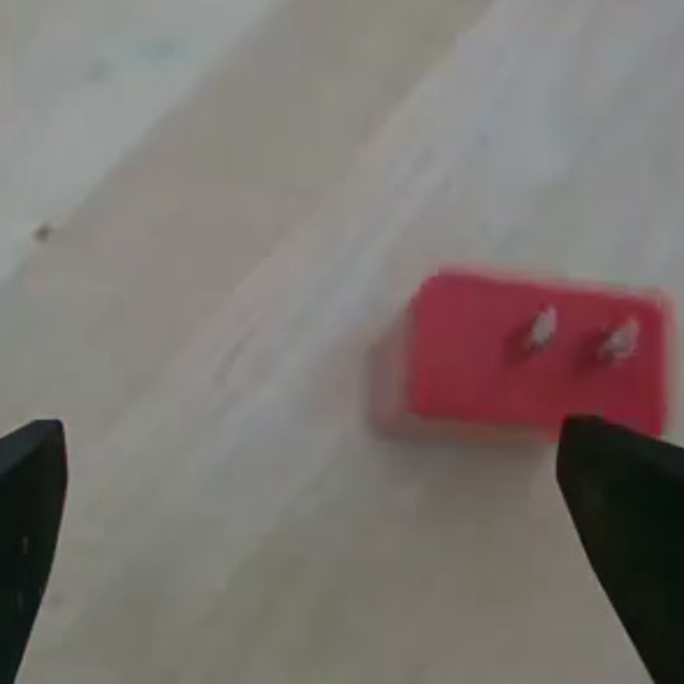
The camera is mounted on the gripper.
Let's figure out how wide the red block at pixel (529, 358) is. 26 millimeters
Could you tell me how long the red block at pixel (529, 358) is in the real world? 45 millimeters
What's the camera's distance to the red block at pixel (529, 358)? 129 millimeters
